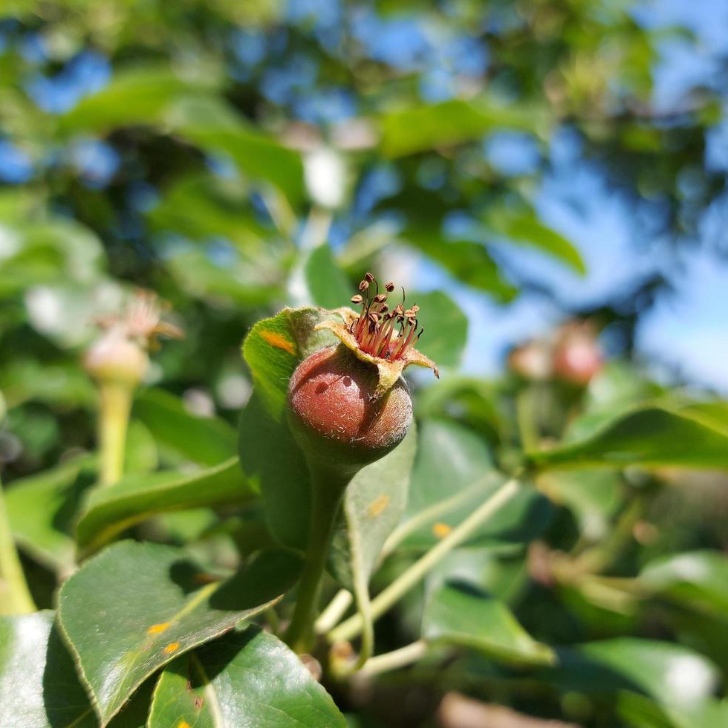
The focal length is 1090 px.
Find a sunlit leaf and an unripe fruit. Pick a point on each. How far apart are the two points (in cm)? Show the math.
Sunlit leaf: at (160, 499), depth ≈ 17.4 cm
Unripe fruit: at (357, 383), depth ≈ 14.3 cm
Offset across the image ≈ 4.0 cm
Depth offset = 17.4 - 14.3 = 3.1 cm
Total distance = sqrt(offset across the image^2 + depth offset^2) = sqrt(4.0^2 + 3.1^2) = 5.1 cm
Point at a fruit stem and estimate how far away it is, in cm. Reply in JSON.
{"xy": [427, 561], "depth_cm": 20.2}
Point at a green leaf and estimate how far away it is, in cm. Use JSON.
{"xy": [659, 443], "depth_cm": 18.9}
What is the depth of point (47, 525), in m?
0.221
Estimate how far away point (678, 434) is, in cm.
18.5
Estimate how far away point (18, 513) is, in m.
0.224
